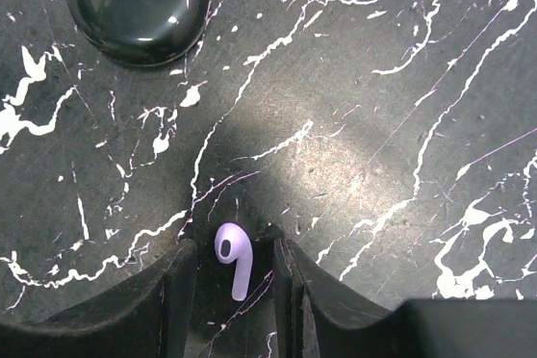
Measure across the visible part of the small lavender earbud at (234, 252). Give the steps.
Actual size ≈ 2.8 cm
Edge pixels: (224, 224), (248, 286)
Size in the image = √((248 − 224)² + (286 − 224)²) = 66 px
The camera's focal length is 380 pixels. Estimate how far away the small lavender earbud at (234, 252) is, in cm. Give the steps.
Distance = focal length × actual size ÷ size in the image = 380 × 2.8 ÷ 66 = 16.1 cm
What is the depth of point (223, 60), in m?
0.146
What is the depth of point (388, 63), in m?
0.146
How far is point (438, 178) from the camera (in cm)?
15.3
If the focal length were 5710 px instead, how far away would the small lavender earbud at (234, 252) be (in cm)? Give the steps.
Distance = focal length × actual size ÷ size in the image = 5710 × 2.8 ÷ 66 = 242.2 cm
